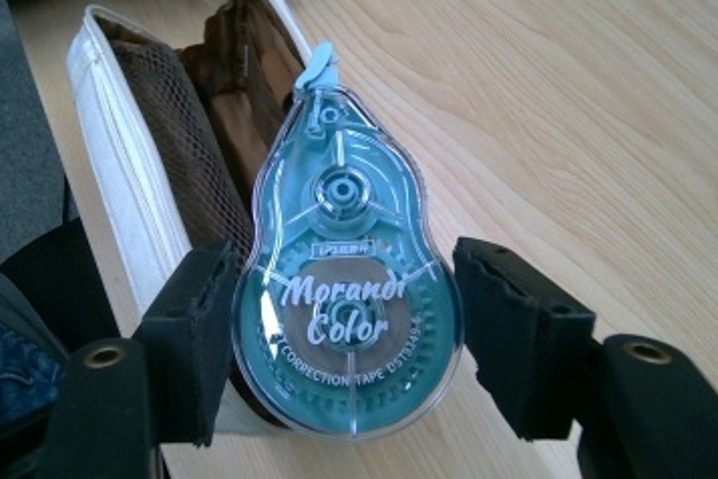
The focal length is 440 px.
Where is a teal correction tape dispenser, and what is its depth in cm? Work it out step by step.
Location: (346, 323)
Endpoints: (328, 438), (381, 129)
Size in the image = sqrt((381 - 328)^2 + (438 - 129)^2) = 314 px
Actual size: about 6.2 cm
Depth = focal length * actual size / size in the image = 440 * 6.2 / 314 = 8.7 cm
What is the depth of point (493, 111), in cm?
29.7
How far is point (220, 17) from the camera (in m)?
0.24
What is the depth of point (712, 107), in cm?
30.4
